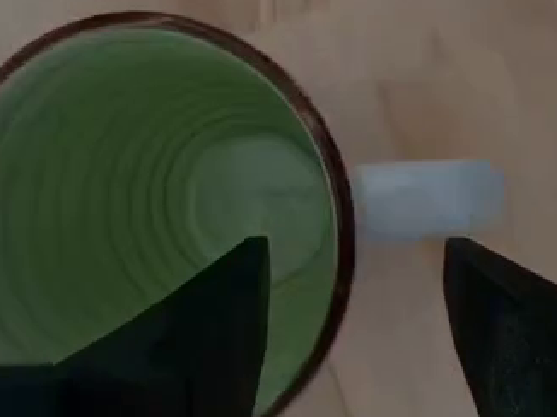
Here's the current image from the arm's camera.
Q1. If we only count the gripper's forward direction, how far is the green mug from the fingertips? Measure in cm. Answer in JSON.
A1. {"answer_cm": 6.9}

Q2. Are the gripper and the green mug aligned to within 3 cm? Answer in JSON.
A2. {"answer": false}

